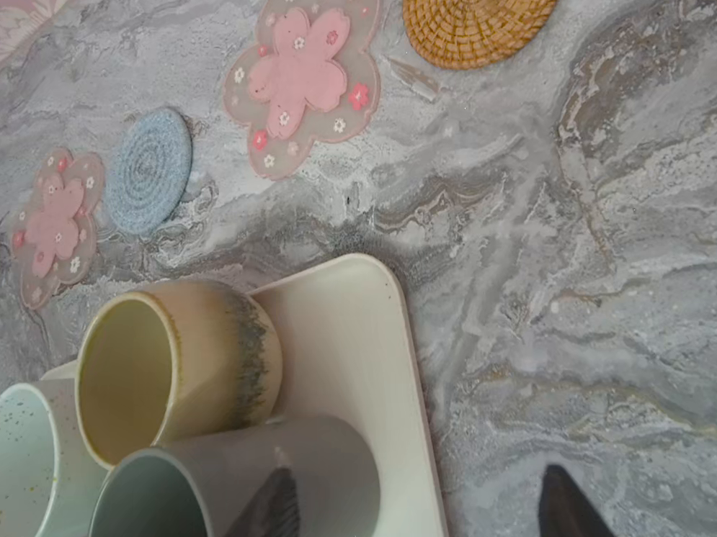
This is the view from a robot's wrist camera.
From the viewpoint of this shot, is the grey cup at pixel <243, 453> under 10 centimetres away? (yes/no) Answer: no
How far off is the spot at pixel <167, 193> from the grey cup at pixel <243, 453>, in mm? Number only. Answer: 259
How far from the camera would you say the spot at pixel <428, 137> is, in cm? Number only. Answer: 29.4
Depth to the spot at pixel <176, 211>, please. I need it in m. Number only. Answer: 0.423
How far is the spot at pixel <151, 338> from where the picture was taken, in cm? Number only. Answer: 31.5
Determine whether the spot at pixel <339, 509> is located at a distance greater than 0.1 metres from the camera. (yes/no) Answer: yes
